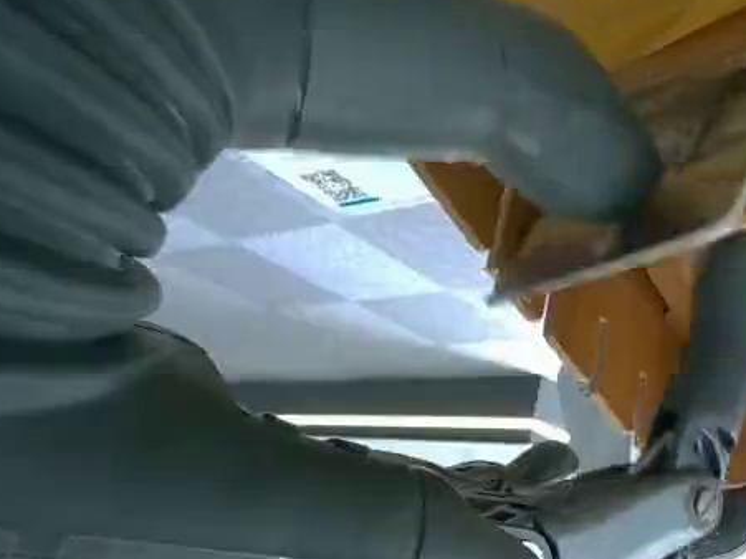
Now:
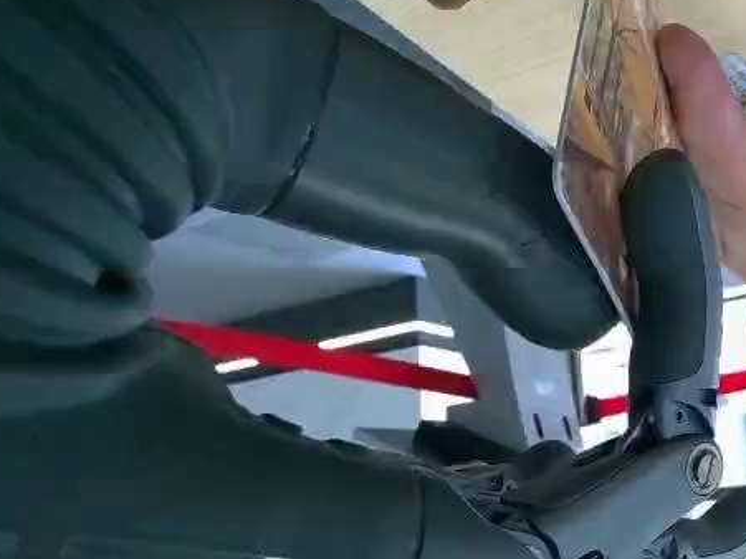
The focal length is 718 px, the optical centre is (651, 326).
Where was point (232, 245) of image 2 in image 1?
[388, 320]
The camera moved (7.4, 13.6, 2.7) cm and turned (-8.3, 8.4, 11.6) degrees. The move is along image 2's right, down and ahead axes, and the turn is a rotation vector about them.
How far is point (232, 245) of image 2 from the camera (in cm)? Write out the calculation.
In image 1: (388, 320)
Lens distortion: small
Without the rotation = (388, 320) rotated by (8.3, -8.4, -11.6) degrees = (253, 280)
Parallax in y = 280 - 245 = 35 px
Pixels from centre = 280 - 326 = -46 px
Depth = (focal length * move down - pixels from centre * move ahead) / parallax = (718 * 13.6 - (-46) * 2.7) / 35 = (9764.8 - (-124.2)) / 35 = 9889 / 35 = 282.5 cm
